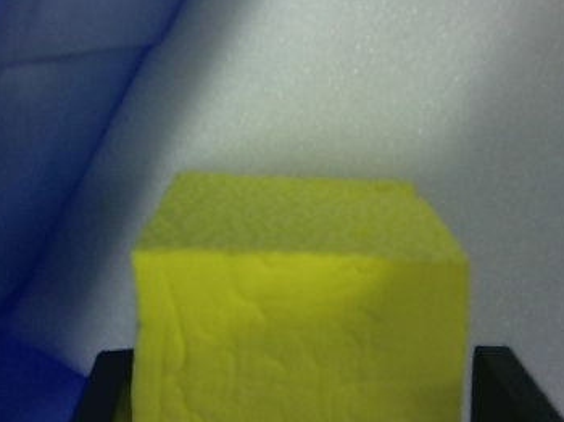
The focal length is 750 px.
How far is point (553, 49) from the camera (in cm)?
17.9
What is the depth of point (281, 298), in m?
0.127
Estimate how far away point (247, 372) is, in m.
0.129
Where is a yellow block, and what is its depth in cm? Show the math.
Pixel: (298, 356)
Endpoints: (137, 335), (466, 343)
Span in the image = √((466 - 137)² + (343 - 335)²) = 329 px
True span ≈ 5.6 cm
Depth = focal length · true span / span in the image = 750 · 5.6 / 329 = 12.8 cm
